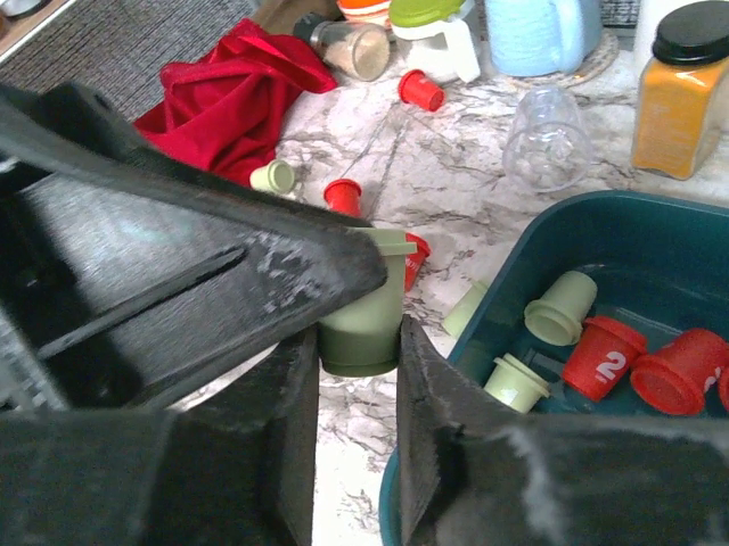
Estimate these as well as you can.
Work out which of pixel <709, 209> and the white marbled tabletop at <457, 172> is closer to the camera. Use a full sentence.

In the depth comparison of pixel <709, 209> and the white marbled tabletop at <457, 172>, the closer one is pixel <709, 209>.

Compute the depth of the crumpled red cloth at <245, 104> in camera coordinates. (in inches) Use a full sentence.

The camera sees the crumpled red cloth at <245, 104> at a depth of 19.9 in.

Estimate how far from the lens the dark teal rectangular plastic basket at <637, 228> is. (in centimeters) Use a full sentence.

From the lens, the dark teal rectangular plastic basket at <637, 228> is about 26.9 cm away.

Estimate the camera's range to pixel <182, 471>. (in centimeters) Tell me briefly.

From the lens, pixel <182, 471> is about 4.2 cm away.

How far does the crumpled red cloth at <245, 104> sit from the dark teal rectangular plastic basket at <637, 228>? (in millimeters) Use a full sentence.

A straight line from the dark teal rectangular plastic basket at <637, 228> to the crumpled red cloth at <245, 104> would be 418 mm long.

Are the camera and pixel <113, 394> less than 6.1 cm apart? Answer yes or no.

no

